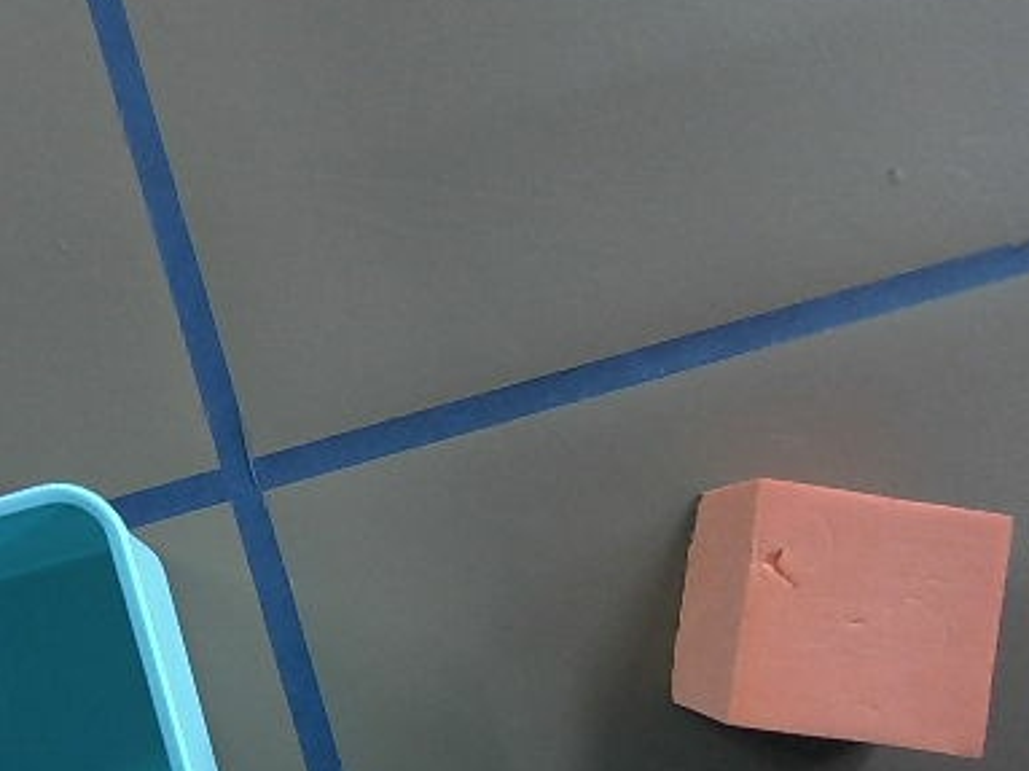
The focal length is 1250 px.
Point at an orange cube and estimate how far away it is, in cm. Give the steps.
Location: (839, 608)
Opposite edges: (686, 593), (995, 634)
Apparent span = sqrt((995 - 686)^2 + (634 - 593)^2) = 312 px
Real span ≈ 7.8 cm
Depth = focal length * real span / apparent span = 1250 * 7.8 / 312 = 31.2 cm
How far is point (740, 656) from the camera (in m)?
0.306
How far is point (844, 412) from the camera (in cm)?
36.5
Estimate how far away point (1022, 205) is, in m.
0.366
